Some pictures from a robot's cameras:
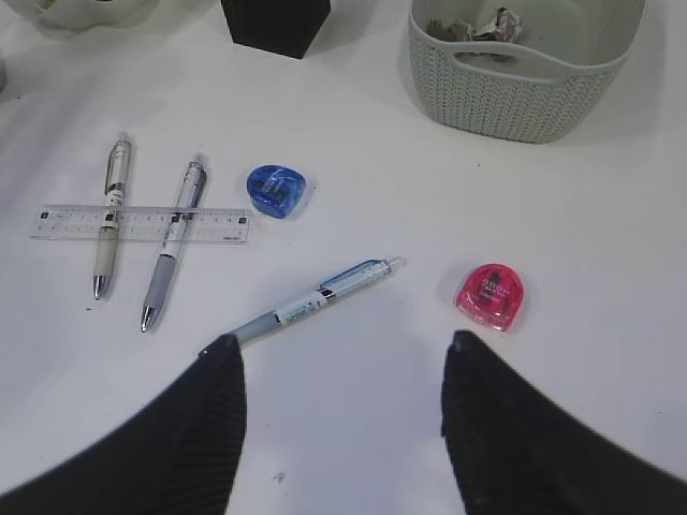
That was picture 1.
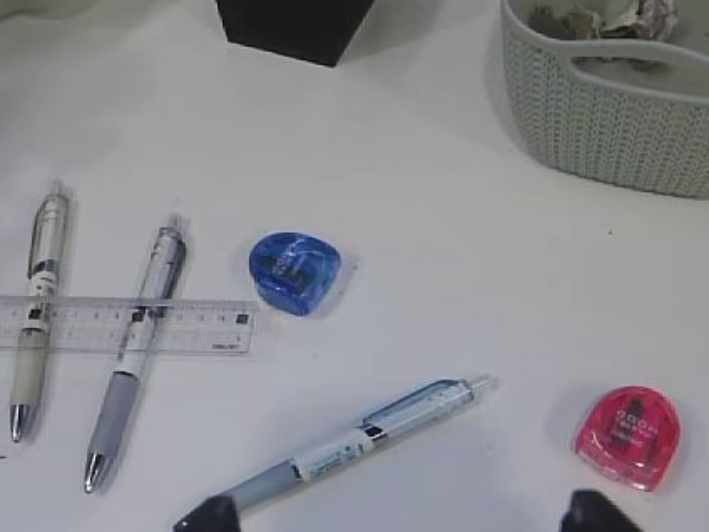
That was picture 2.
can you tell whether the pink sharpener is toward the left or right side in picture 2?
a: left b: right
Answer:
b
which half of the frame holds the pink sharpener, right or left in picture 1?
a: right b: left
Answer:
a
